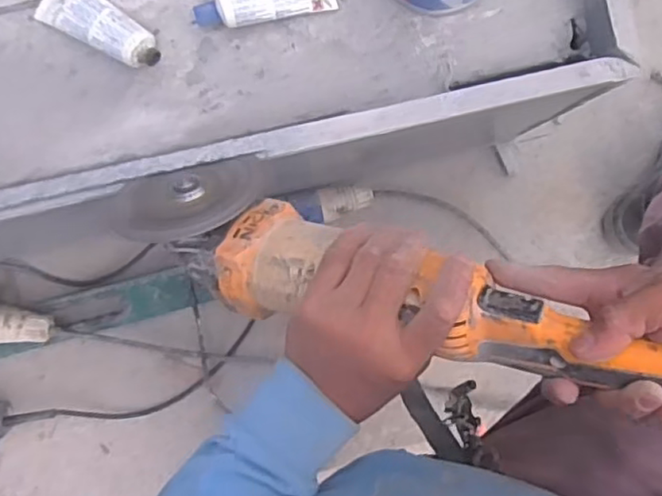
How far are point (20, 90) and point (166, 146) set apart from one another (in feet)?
0.41

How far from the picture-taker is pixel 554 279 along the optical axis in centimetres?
35.9

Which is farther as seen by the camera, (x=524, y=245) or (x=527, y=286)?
(x=524, y=245)

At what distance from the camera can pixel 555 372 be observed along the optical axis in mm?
348

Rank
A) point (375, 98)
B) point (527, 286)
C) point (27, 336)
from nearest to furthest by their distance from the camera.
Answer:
point (527, 286) < point (375, 98) < point (27, 336)

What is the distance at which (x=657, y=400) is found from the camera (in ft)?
1.02

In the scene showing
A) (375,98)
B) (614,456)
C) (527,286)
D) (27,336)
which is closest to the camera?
(527,286)

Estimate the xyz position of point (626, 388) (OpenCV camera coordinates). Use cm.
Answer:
(15.8, 7.5, 32.2)

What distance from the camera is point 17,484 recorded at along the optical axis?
96.0 centimetres

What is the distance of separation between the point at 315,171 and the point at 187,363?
0.33 meters

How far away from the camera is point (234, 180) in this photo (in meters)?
0.45

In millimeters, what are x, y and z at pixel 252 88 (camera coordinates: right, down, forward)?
(-63, -132, 513)

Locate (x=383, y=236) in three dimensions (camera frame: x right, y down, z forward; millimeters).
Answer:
(34, -8, 386)

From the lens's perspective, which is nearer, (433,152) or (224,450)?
(224,450)

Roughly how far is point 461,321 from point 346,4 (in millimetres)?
297

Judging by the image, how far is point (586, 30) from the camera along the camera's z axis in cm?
51.1

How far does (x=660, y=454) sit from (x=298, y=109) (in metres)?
0.38

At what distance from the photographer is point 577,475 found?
45.4 centimetres

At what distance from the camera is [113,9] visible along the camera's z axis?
49.8cm

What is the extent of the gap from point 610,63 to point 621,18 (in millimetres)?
37

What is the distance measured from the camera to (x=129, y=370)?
3.089 ft

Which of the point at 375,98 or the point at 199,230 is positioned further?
the point at 375,98

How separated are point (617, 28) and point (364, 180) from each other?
481 millimetres
